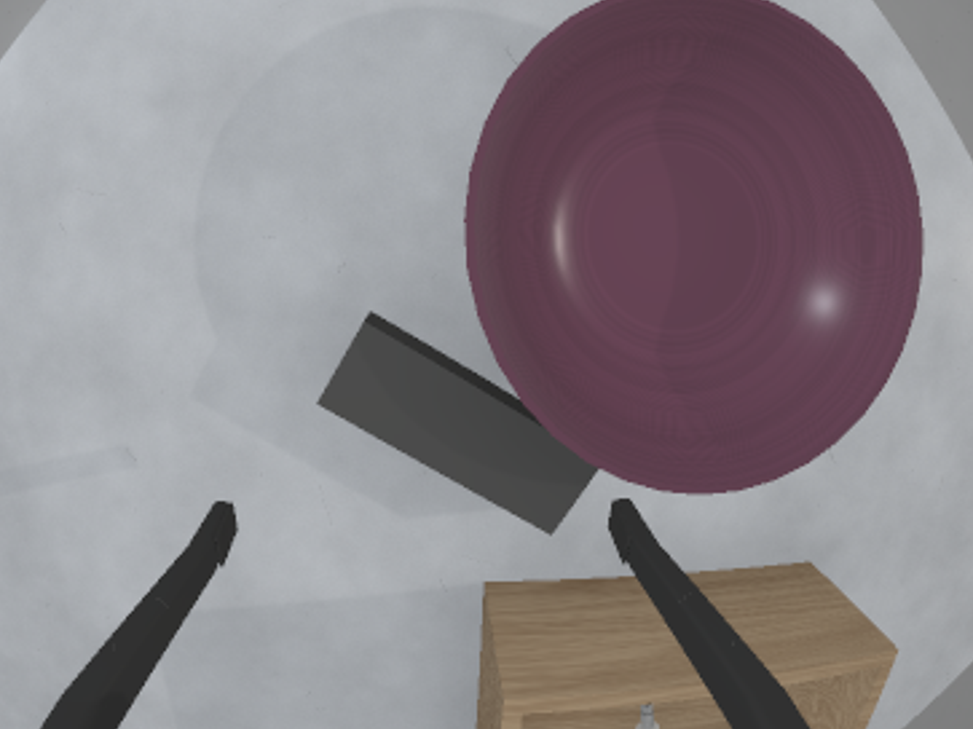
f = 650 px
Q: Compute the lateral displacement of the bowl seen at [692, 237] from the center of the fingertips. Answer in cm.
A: Right: 10.6cm.
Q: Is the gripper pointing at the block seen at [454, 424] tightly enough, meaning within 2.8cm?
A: Yep.
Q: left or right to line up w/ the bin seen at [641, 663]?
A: Right.
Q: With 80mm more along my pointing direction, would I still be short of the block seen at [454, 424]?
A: Nope.
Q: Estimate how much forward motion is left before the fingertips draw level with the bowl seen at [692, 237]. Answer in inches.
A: About 3.9in.
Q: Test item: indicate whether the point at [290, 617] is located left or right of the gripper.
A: Left.
